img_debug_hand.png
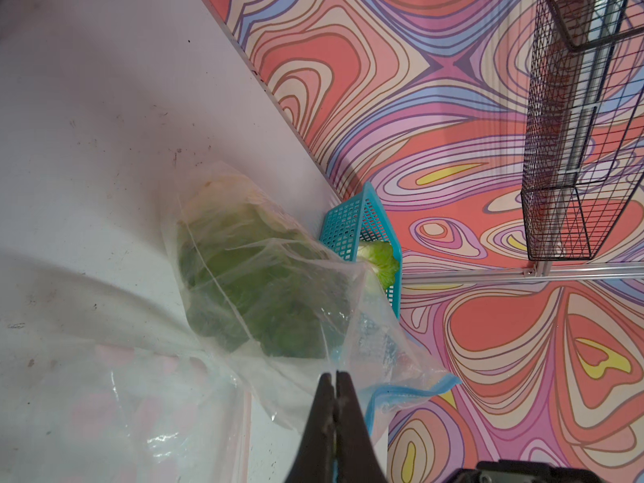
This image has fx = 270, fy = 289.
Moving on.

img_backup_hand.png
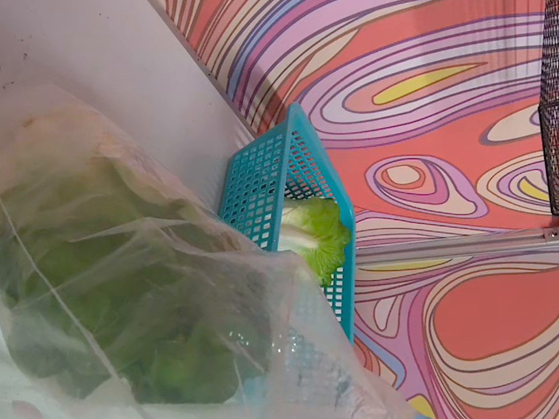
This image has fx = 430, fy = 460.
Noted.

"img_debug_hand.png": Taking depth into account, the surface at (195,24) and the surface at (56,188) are 25.8 centimetres apart.
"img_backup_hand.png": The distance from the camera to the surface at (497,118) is 65.2 centimetres.
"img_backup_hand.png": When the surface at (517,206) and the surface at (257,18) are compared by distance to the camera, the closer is the surface at (257,18).
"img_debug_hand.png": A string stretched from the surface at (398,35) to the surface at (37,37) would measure 40.0 centimetres.
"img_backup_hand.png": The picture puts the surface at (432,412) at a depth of 82.9 centimetres.
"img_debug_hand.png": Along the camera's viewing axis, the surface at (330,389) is 8.4 centimetres out.
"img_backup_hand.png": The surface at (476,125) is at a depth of 66.8 centimetres.
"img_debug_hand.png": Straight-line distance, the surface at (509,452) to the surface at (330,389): 86.7 centimetres.
